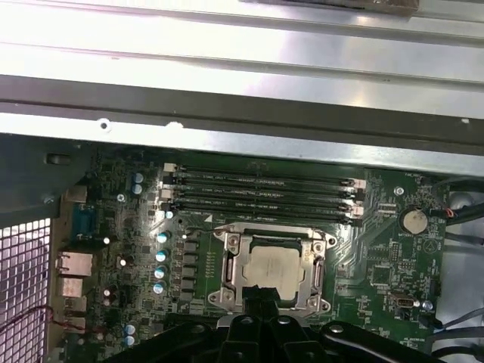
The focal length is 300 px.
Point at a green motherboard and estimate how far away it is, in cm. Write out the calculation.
Location: (162, 215)
Endpoints: (92, 254), (442, 254)
Size in pixels = 442 − 92 = 350 px
Actual size ≈ 28.9 cm
Distance = focal length × actual size / size in pixels = 300 × 28.9 / 350 = 24.8 cm
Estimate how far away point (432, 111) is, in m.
0.273
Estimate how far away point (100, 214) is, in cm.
25.0
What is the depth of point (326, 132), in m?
0.099
